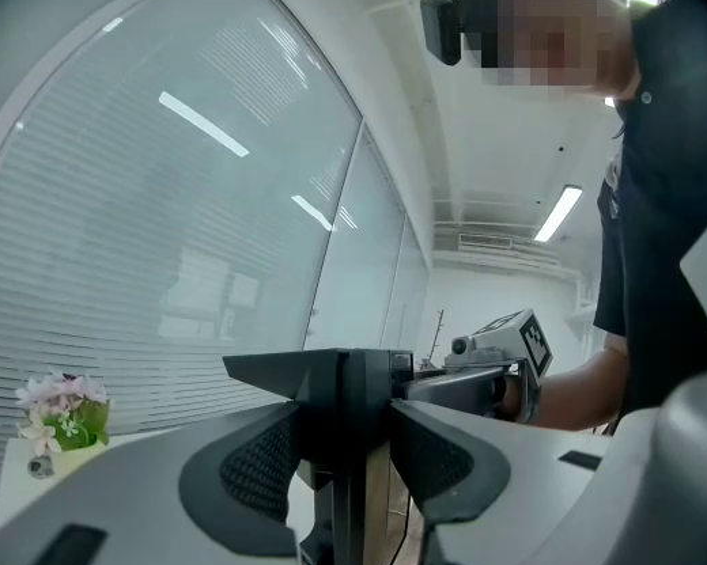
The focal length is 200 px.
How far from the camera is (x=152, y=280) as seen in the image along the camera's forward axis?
1.223ft

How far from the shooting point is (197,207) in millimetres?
454

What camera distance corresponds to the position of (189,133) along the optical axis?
0.389 m

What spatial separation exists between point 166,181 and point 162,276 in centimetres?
23.9

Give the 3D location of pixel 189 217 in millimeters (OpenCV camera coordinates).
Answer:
(-425, -178, 440)

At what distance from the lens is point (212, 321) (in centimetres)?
52.5

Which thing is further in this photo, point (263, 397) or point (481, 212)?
point (481, 212)

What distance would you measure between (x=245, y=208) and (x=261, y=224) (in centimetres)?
7.9

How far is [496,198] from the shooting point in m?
2.778

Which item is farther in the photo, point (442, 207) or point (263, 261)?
point (442, 207)

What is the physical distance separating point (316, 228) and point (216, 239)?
450mm

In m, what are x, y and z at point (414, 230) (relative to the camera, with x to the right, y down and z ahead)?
(0.719, -0.628, 2.382)

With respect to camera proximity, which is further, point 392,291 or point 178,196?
point 392,291

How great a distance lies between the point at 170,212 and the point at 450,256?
12.827 ft

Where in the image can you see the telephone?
(348, 389)

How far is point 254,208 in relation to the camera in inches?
24.20

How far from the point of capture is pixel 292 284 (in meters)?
0.802

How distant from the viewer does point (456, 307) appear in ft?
11.252
